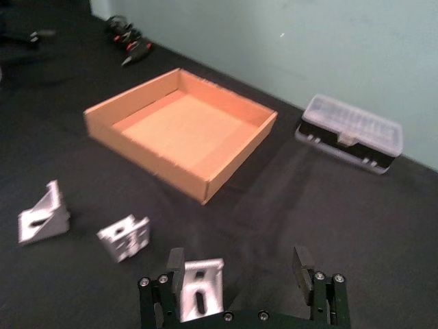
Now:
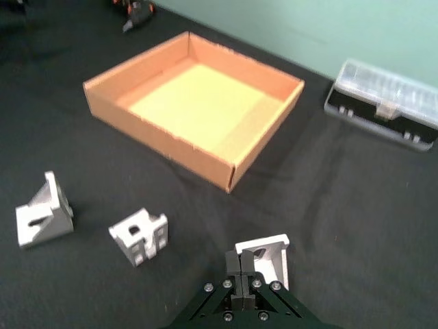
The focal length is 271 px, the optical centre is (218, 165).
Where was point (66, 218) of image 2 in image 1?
[64, 221]
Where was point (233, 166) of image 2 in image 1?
[207, 182]
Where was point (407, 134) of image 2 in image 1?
[366, 159]
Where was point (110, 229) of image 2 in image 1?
[100, 231]
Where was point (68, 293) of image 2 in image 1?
[60, 282]
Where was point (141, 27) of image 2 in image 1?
[138, 61]
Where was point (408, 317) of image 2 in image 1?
[351, 312]
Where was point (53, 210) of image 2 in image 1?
[52, 212]
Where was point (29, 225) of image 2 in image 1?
[31, 225]
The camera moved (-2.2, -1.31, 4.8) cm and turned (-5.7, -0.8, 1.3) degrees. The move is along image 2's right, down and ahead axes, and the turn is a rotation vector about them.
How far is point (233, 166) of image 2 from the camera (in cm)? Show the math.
In image 1: (207, 182)
Lens distortion: small
Corrected for the turn = (207, 182) rotated by (5.7, 0.8, -1.3) degrees = (211, 155)
Shift in x = 211 − 233 = -22 px
Pixels from centre = 211 − 218 = -7 px
Depth = (focal length × move right − pixels from centre × move ahead) ÷ shift = (271 × (-2.2) − (-7) × 4.8) ÷ (-22) = (-596.2 − (-33.6)) ÷ (-22) = -562.6 ÷ (-22) = 25.6 cm
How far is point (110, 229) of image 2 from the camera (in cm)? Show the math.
In image 1: (100, 231)
Lens distortion: small
Corrected for the turn = (100, 231) rotated by (5.7, 0.8, -1.3) degrees = (108, 205)
Shift in y = 205 − 229 = -24 px
Pixels from centre = 205 − 165 = 40 px
Depth = (focal length × move down − pixels from centre × move ahead) ÷ shift = (271 × (-1.31) − 40 × 4.8) ÷ (-24) = (-355.01 − 192) ÷ (-24) = -547.01 ÷ (-24) = 22.8 cm
